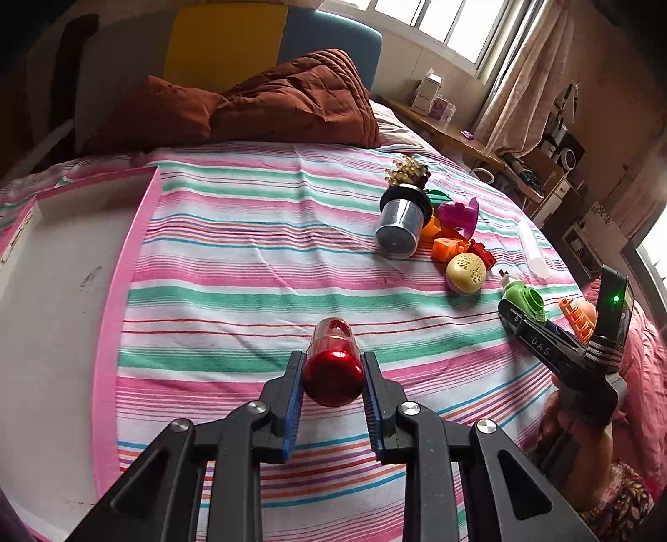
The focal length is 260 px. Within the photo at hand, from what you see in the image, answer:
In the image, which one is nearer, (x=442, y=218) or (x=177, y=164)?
(x=177, y=164)

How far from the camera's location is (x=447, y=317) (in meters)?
0.211

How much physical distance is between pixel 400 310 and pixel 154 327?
0.591ft

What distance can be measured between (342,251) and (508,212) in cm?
50.9

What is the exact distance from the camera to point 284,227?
0.733 feet

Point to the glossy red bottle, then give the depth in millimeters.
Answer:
(332, 367), 95 millimeters

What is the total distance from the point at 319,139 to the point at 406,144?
24.7 cm

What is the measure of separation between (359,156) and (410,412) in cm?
40.3

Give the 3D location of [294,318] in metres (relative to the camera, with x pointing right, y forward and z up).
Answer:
(-0.024, 0.170, -0.018)

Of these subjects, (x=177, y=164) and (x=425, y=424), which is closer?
(x=425, y=424)

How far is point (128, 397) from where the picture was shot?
101 millimetres

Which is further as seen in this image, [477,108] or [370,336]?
[477,108]

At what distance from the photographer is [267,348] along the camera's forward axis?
5.89 inches

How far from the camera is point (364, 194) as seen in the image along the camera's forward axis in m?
0.304

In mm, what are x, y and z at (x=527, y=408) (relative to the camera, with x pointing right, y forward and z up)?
(187, 171, -111)

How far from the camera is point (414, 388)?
0.524 ft

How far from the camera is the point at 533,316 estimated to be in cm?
20.8

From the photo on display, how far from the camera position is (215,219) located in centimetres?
20.4
